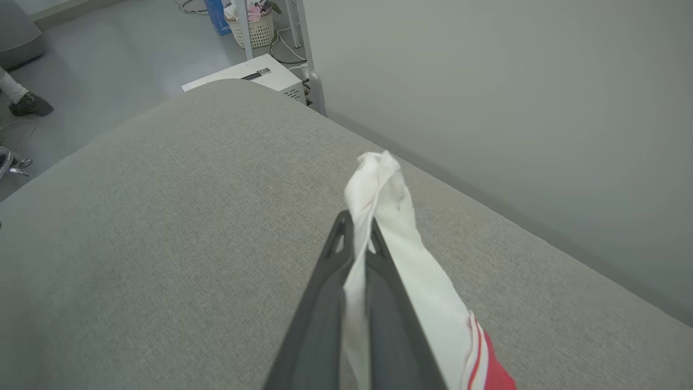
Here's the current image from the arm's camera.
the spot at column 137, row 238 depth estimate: 30.5 centimeters
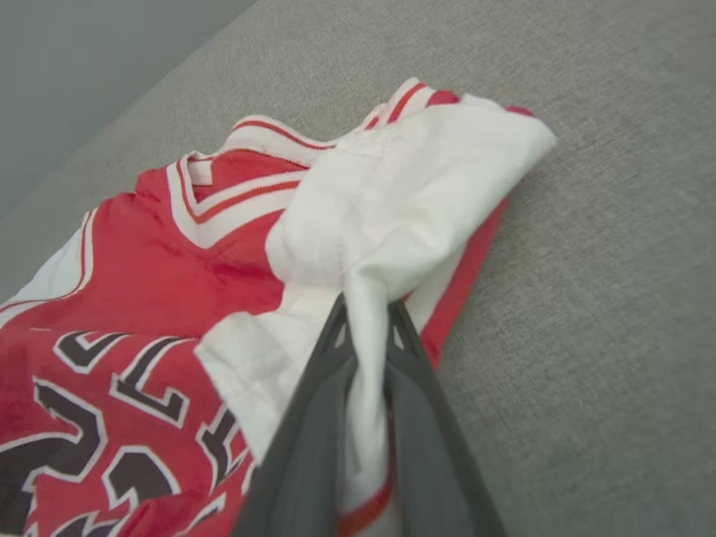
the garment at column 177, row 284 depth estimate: 16.7 centimeters
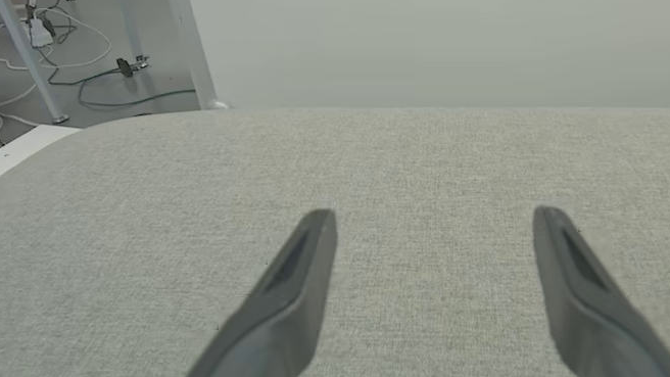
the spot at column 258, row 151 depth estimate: 36.4 centimeters
